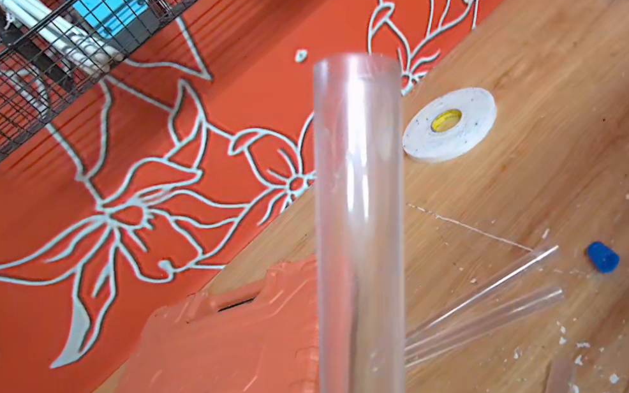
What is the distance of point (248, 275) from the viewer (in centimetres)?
57.8

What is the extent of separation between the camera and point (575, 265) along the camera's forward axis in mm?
299

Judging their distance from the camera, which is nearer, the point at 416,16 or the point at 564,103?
the point at 564,103

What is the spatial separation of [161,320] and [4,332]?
22.9 centimetres

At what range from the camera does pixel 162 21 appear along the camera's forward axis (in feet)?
1.395

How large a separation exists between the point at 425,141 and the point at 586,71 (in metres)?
0.188

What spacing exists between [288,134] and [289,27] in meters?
0.138

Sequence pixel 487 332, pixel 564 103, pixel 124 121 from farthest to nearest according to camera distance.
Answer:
pixel 124 121, pixel 564 103, pixel 487 332

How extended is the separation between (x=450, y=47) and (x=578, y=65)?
0.279 metres

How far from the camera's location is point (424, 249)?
41.0 centimetres

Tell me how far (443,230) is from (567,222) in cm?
11.6

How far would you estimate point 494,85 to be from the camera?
0.522 m

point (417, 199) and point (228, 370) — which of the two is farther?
point (417, 199)

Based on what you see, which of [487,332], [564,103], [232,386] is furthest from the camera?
[564,103]

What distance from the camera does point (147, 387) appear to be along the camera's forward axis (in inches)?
17.14

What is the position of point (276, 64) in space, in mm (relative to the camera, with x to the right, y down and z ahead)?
(-47, -170, 616)

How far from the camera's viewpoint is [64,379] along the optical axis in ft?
2.072

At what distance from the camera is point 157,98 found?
576mm

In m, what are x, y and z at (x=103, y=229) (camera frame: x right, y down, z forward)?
(-0.268, 0.042, 0.598)

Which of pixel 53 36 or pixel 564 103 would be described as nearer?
pixel 53 36

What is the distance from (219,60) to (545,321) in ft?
1.590

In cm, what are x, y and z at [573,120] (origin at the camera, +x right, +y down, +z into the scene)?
(25.8, -7.1, 39.8)

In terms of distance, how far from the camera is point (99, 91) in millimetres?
552
